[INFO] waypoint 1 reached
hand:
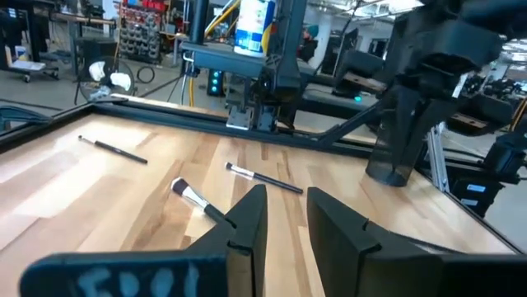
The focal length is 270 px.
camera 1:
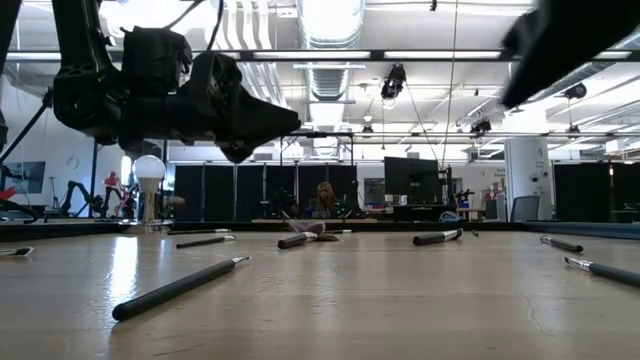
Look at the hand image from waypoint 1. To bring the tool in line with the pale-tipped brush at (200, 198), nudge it left.
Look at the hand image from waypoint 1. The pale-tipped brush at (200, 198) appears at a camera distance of 34.9 cm.
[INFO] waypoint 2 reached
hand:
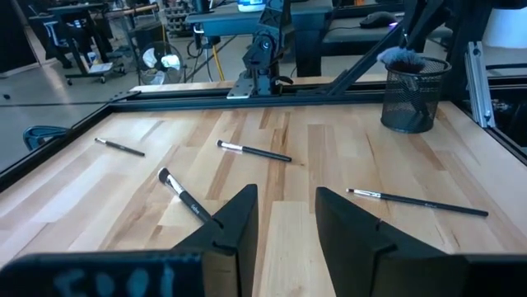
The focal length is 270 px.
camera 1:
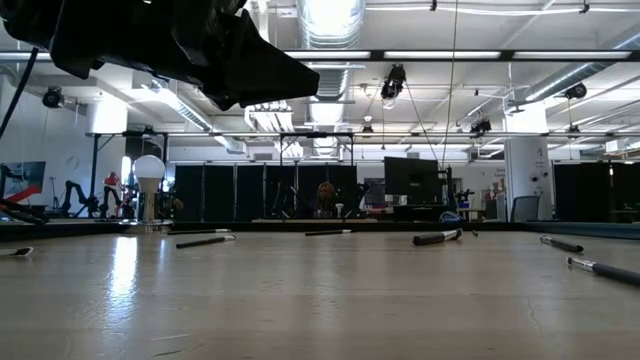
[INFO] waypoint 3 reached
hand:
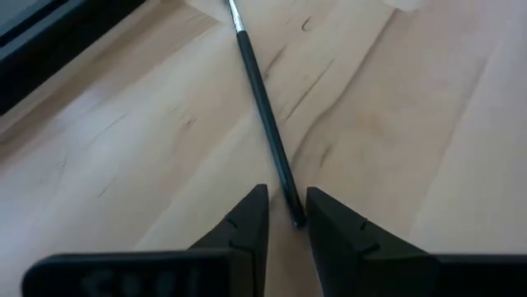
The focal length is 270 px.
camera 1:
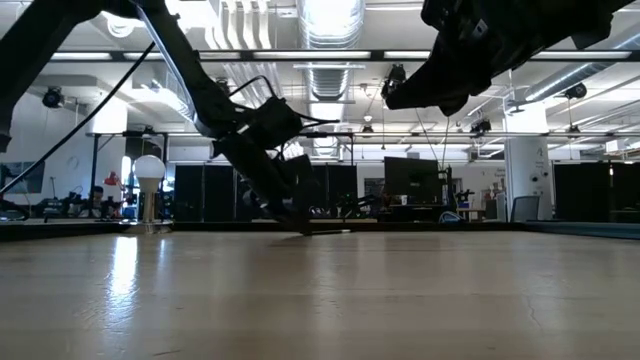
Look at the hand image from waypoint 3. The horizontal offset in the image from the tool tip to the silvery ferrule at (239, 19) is 2.6 cm left.
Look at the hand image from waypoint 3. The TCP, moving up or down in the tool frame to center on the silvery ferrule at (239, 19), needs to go 7.4 cm up.
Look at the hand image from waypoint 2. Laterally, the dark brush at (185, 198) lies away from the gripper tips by 11.1 cm left.
